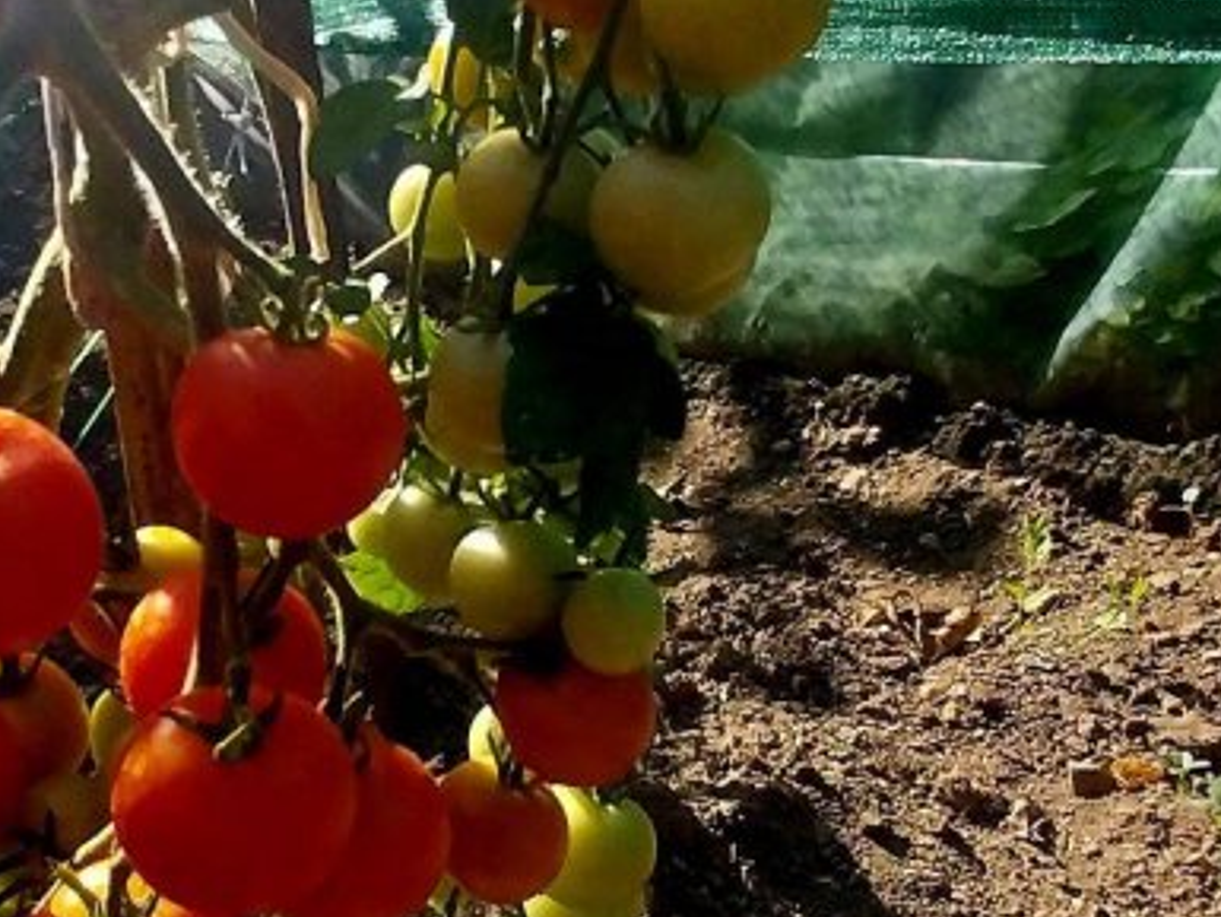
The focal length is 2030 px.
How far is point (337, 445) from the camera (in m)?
0.363
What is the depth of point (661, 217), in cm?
37.6
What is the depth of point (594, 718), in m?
0.447
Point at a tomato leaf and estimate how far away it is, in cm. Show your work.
Pixel: (594, 398)
Opposite edges: (569, 290), (620, 531)
Apparent size = sqrt((620 - 569)**2 + (531 - 290)**2) = 246 px
Real size ~ 4.7 cm
Distance = focal length * real size / apparent size = 2030 * 4.7 / 246 = 38.8 cm
